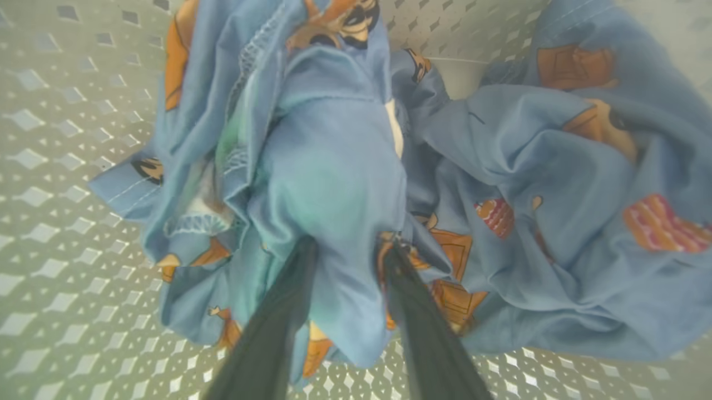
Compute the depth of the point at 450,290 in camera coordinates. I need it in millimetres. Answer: I'd estimate 200 millimetres.
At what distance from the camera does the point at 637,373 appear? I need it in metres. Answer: Maybe 0.144 metres.
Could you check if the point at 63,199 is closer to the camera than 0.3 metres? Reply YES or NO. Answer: YES
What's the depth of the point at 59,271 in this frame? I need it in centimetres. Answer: It's about 16.8 centimetres away.
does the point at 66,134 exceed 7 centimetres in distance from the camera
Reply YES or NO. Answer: YES
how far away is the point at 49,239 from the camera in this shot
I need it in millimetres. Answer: Close to 169 millimetres.
